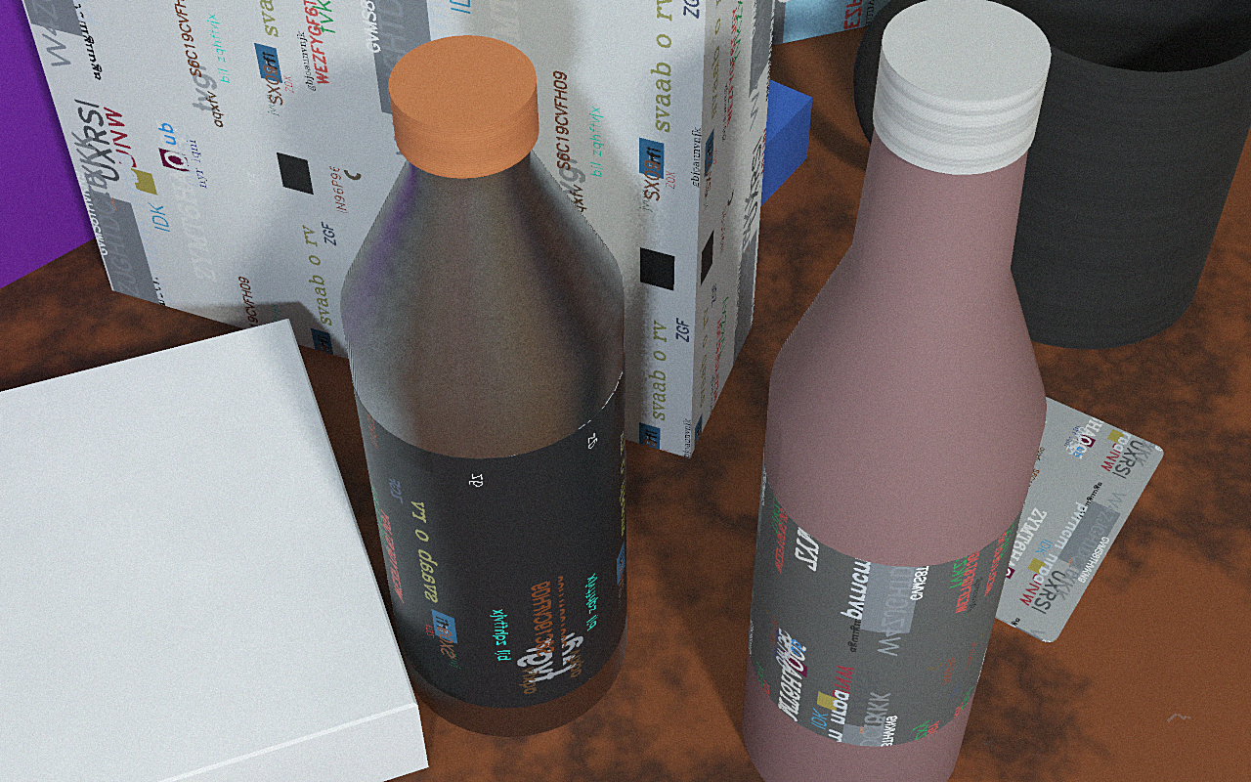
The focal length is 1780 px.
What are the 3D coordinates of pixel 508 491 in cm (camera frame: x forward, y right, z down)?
(40.9, -2.7, 2.3)

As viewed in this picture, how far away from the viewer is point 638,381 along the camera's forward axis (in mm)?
536

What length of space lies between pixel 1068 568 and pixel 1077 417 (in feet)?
0.197

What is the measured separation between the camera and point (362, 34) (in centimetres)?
47.5

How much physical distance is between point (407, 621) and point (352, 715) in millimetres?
29

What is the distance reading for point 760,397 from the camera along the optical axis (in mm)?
572

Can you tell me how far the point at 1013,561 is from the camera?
0.527 m

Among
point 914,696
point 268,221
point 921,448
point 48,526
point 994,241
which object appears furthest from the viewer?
point 268,221

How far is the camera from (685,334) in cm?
51.4

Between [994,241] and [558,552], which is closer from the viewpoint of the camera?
[994,241]

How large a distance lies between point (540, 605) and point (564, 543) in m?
0.022

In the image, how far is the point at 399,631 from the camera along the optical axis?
48.5 cm

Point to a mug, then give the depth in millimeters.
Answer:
(1118,159), 524 millimeters

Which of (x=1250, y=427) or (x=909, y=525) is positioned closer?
(x=909, y=525)

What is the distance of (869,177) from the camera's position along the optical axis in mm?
339

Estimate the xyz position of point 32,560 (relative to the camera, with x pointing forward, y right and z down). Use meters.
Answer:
(0.489, -0.163, 0.047)

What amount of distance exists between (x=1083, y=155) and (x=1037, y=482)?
100mm

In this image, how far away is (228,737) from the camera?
1.483 feet
